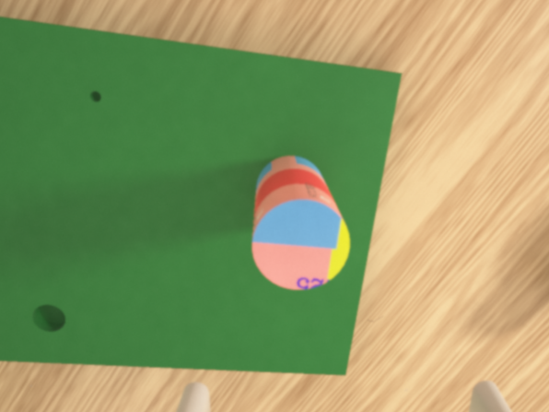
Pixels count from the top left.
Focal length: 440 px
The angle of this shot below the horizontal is 72°.
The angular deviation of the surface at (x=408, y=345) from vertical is 90°.
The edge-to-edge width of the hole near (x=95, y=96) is 0.4 cm.
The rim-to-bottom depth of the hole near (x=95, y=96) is 0.3 cm.
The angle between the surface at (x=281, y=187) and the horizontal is 90°.
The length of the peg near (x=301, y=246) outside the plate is 6.9 cm.
